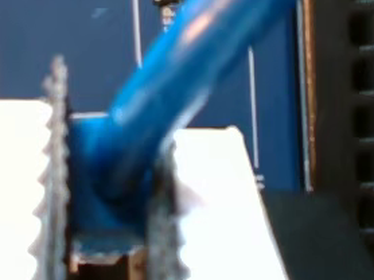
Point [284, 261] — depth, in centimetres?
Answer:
The depth is 8.4 centimetres.
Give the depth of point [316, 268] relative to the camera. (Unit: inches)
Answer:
It's 3.3 inches away.
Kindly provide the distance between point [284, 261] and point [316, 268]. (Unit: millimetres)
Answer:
Close to 3 millimetres.
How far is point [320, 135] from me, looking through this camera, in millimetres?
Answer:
Estimated at 107 millimetres.
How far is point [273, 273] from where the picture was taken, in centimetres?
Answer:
About 8.1 centimetres.
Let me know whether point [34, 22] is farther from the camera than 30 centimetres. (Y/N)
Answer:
N.
